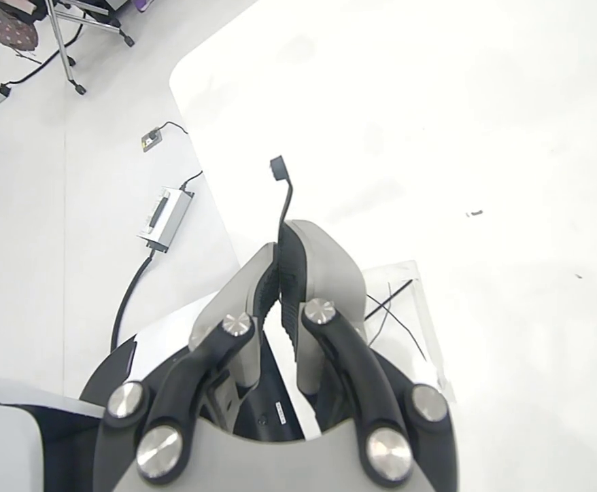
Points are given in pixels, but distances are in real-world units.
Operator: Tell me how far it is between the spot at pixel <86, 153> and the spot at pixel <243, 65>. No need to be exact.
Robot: 1.80 m
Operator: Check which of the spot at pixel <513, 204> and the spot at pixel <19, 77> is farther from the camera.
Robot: The spot at pixel <19, 77>
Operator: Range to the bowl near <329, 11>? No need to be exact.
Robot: Not in frame
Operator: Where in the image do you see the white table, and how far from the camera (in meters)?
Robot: <430, 72>, 0.32 m
